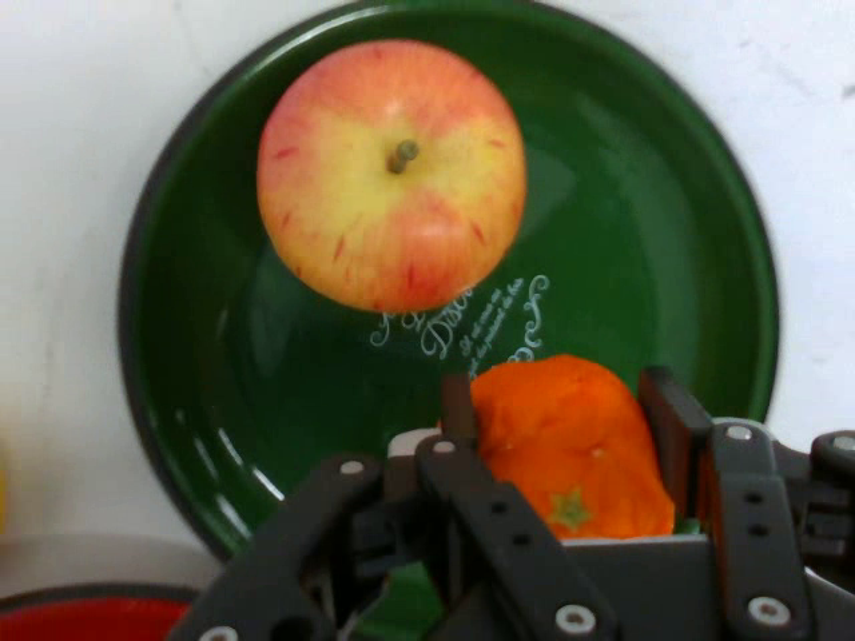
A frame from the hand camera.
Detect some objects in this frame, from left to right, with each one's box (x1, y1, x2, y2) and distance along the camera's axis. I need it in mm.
- red plate: [0, 586, 192, 641], 251 mm
- green plate: [119, 0, 778, 557], 304 mm
- red yellow apple: [256, 40, 526, 312], 232 mm

